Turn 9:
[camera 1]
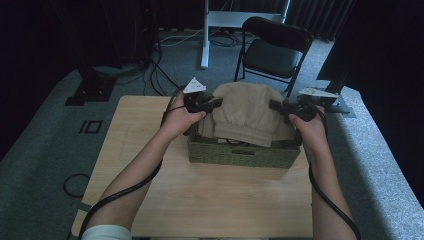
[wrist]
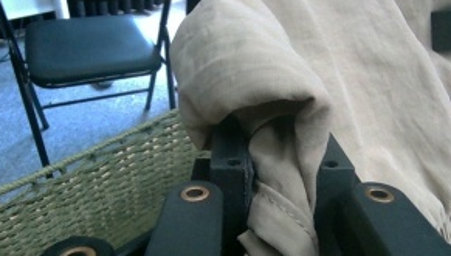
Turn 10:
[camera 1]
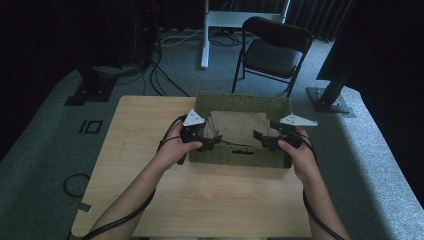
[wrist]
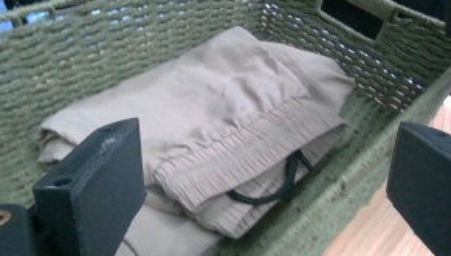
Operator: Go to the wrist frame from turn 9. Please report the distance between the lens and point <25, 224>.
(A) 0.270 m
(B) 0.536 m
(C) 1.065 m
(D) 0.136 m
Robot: A
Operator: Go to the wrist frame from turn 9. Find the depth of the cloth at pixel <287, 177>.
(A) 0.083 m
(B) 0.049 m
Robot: A
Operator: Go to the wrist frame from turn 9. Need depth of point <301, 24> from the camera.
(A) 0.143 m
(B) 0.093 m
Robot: A
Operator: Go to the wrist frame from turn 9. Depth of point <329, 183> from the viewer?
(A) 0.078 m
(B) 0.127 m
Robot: A
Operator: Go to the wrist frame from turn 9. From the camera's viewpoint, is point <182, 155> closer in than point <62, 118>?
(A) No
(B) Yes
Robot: B
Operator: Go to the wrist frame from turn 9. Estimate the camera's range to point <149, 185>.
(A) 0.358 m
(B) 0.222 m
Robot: A
